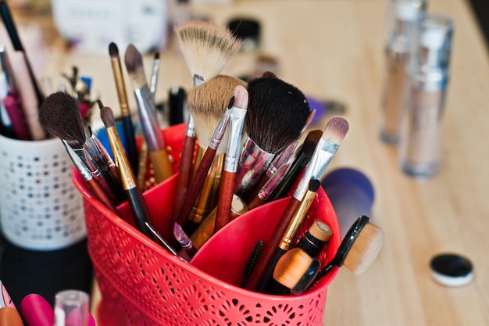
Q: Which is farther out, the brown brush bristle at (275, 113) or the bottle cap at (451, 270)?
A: Of the pair the brown brush bristle at (275, 113) and the bottle cap at (451, 270), the one farther out is the bottle cap.
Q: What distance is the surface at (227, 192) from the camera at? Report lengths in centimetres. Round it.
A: In this image, the depth of the surface at (227, 192) is roughly 60 centimetres.
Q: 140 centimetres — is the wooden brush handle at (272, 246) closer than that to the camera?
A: Yes.
